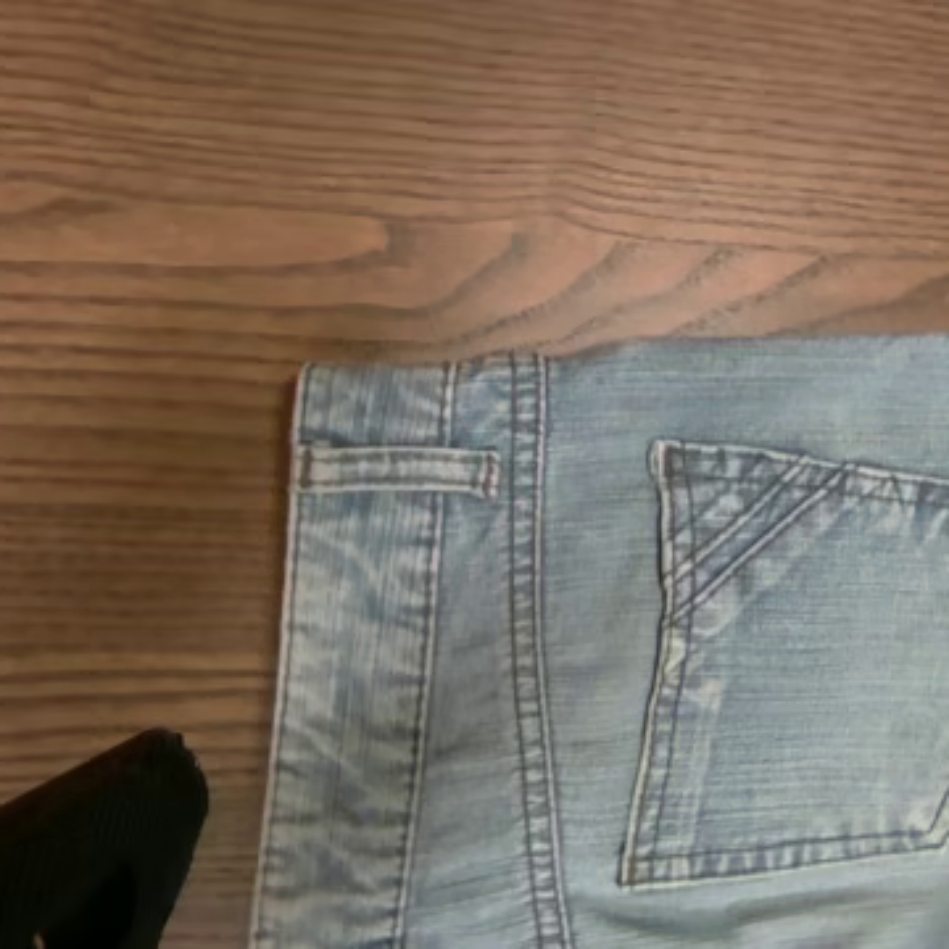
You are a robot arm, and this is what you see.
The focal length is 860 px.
**Quick sanity check: is the waistband @ x=399, y=657 closer than 15 inches to the end effector tips? Write 1 for yes and 0 for no.**
1

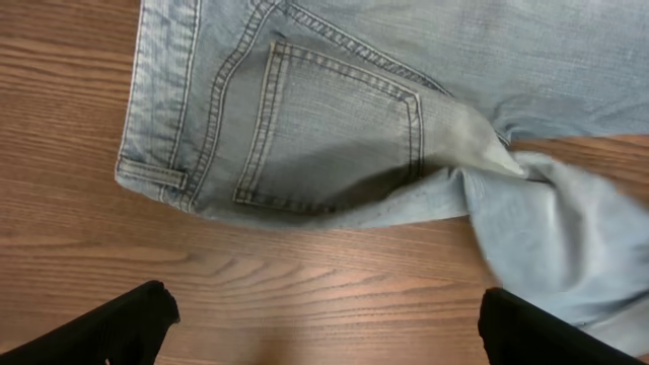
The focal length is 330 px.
**Quick sanity check: is the stitched back pocket @ x=325, y=133 closer than 20 inches to the end effector tips? Write 1 for yes and 0 for no.**
1

